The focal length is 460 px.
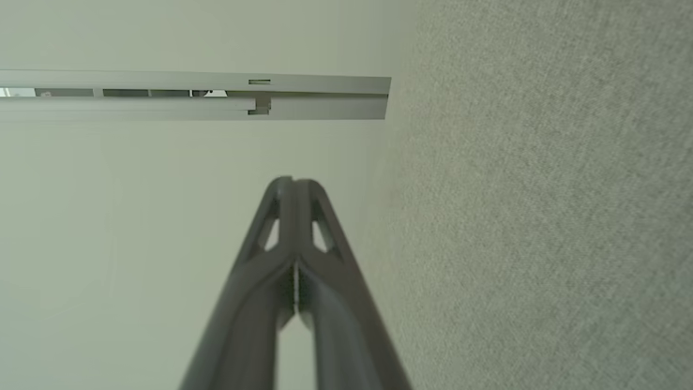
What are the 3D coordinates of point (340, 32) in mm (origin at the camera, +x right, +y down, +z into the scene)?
(-6, -231, 650)

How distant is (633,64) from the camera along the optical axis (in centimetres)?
16.4

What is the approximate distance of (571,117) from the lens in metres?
0.19

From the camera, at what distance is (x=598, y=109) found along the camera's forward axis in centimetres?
18.0

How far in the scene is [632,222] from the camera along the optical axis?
0.557 feet

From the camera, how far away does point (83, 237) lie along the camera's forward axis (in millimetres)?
719

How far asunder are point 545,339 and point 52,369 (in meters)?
1.01

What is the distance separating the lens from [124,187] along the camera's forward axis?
0.68 meters

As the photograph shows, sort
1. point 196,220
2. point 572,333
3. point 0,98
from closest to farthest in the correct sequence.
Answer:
1. point 572,333
2. point 0,98
3. point 196,220

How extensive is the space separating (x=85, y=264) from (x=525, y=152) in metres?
0.76

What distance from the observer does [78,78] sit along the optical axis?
0.58 meters

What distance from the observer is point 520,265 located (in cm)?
23.1

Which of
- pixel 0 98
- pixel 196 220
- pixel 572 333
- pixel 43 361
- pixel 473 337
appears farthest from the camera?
pixel 43 361

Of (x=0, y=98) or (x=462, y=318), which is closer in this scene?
(x=462, y=318)

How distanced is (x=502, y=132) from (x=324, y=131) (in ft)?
1.67

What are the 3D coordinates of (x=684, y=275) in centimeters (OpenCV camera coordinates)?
(10.1, 2.4, 15.3)

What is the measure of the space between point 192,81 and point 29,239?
1.288 feet

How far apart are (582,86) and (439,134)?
13.0 cm

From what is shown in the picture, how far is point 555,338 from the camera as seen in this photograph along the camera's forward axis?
0.21 m

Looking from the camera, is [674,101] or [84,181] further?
[84,181]

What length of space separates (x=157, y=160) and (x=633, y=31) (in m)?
0.63

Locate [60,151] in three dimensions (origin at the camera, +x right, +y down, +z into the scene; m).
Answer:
(-0.420, -0.061, 0.629)

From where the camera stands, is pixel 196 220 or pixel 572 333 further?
pixel 196 220
